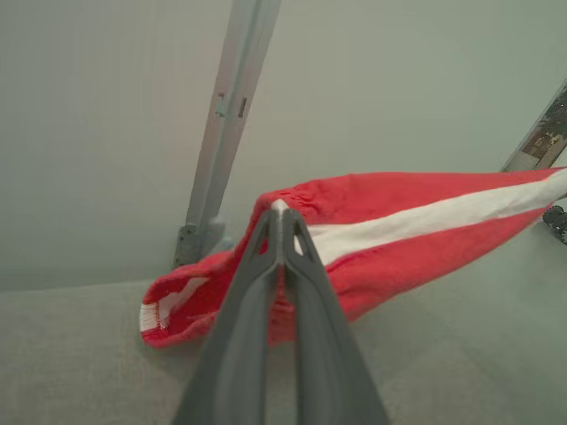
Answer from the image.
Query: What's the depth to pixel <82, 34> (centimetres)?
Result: 33.2 centimetres.
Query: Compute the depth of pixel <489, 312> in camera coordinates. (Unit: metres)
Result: 0.457 metres.
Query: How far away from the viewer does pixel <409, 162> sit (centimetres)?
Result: 77.0 centimetres.
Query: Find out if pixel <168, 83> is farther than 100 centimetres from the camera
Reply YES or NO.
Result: NO.
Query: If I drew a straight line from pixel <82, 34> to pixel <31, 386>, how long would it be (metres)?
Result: 0.379 metres.
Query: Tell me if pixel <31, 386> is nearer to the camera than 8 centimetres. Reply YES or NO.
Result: NO.
